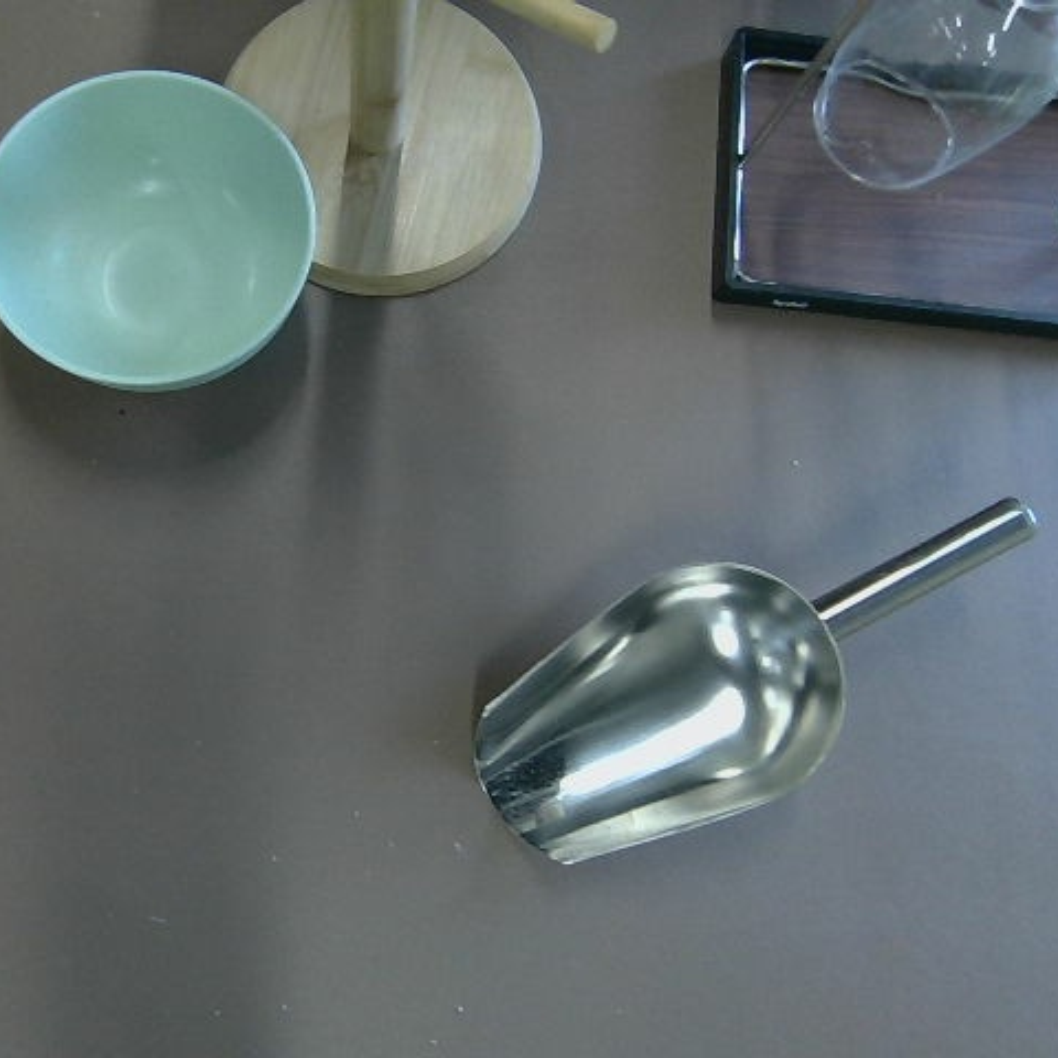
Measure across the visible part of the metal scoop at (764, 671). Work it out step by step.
Actual size ≈ 8.9 cm
Opposite edges: (725, 562), (802, 776)
Size in pixels = √((802 - 725)² + (776 - 562)²) = 227 px
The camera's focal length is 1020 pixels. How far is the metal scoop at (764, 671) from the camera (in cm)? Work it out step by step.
Distance = focal length · actual size / size in pixels = 1020 · 8.9 / 227 = 40.0 cm
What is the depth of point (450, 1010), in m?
0.412
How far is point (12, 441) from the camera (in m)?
0.443
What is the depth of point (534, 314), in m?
0.468
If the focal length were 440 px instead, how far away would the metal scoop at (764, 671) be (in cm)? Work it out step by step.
Distance = focal length · actual size / size in pixels = 440 · 8.9 / 227 = 17.3 cm
